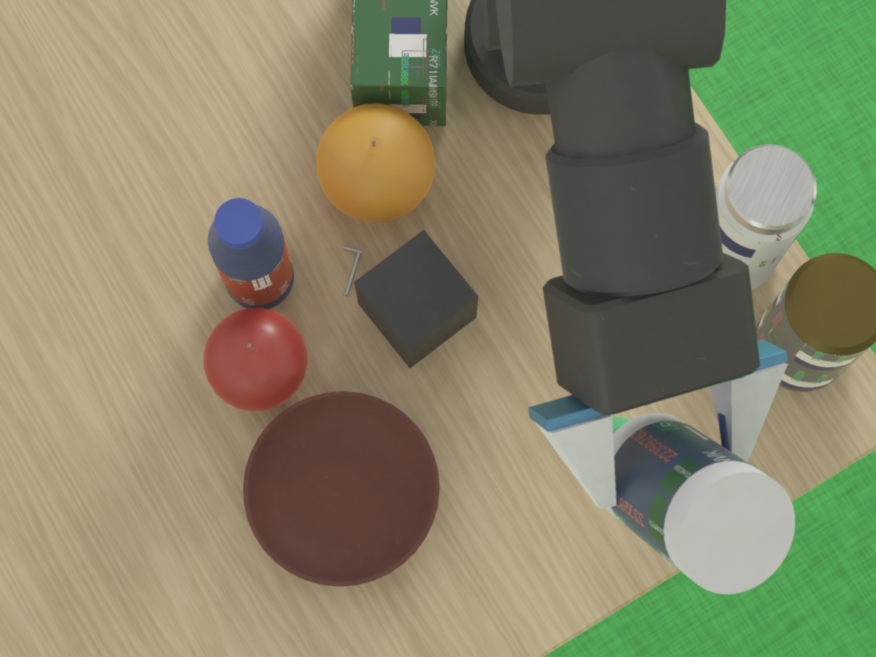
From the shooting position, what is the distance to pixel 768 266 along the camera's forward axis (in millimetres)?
1152

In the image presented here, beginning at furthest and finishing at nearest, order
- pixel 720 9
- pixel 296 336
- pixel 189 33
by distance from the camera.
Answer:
1. pixel 189 33
2. pixel 296 336
3. pixel 720 9

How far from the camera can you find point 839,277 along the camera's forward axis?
109.1cm

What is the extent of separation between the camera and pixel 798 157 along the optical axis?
108.0 centimetres

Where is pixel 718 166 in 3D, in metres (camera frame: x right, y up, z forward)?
(0.198, 0.114, 1.236)

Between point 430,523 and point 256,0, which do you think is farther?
point 256,0

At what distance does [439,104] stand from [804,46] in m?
0.994

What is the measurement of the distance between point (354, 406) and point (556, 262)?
0.176 metres

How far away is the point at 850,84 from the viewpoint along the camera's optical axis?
6.779ft

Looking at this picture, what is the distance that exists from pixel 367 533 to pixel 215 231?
228mm

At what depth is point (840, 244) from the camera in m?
2.020

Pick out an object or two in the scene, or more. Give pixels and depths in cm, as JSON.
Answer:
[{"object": "jar", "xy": [764, 206], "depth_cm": 107.2}, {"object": "bottle", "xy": [250, 254], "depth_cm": 110.7}]

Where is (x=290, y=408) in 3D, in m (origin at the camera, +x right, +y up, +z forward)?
(-0.098, -0.053, 1.165)

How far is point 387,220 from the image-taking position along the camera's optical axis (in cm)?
119.1

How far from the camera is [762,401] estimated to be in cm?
82.6

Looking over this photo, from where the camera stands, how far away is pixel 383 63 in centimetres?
117.2

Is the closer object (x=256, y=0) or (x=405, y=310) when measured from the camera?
(x=405, y=310)

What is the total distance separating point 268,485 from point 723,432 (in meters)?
0.424
